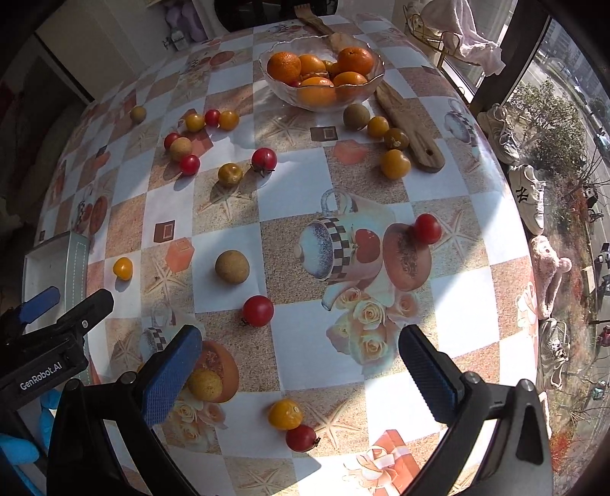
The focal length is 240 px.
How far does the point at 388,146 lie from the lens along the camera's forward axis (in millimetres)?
182

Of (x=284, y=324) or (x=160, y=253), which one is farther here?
(x=160, y=253)

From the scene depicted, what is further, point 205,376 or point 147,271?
point 147,271

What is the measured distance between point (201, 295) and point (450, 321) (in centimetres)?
20.0

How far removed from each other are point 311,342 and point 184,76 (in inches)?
16.43

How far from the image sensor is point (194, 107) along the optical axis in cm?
23.0

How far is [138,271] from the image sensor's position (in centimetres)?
19.0

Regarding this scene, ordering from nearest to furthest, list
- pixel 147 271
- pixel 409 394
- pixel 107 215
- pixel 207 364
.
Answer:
pixel 409 394 → pixel 207 364 → pixel 147 271 → pixel 107 215

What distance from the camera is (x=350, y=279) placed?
0.553ft

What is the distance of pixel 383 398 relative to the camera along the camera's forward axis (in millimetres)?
147

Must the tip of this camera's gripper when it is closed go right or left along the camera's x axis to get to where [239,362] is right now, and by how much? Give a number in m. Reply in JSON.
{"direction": "left", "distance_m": 0.047}

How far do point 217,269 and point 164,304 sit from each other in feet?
0.231

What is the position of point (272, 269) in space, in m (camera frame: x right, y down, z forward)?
(-0.020, 0.007, 0.176)

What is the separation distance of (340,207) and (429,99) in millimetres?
185

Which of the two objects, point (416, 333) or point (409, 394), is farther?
point (409, 394)

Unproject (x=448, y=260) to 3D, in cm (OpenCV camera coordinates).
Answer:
(12.0, 0.0, 16.2)

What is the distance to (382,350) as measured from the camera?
0.155m

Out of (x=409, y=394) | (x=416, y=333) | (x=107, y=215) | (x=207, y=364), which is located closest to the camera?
(x=416, y=333)

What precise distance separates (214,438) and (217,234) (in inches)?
7.06

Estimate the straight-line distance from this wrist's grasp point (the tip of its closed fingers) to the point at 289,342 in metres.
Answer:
0.042

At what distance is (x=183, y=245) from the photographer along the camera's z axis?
189 millimetres

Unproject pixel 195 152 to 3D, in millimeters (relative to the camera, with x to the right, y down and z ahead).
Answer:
(-109, -114, 211)

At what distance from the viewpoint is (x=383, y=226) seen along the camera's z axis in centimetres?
17.4

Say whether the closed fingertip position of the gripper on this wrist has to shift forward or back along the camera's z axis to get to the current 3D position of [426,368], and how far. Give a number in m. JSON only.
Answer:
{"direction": "back", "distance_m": 0.053}

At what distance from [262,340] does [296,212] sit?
0.102 meters

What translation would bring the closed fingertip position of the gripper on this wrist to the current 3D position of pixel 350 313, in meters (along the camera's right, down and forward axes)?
(0.036, 0.002, 0.034)

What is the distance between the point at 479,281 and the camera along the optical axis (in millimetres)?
153
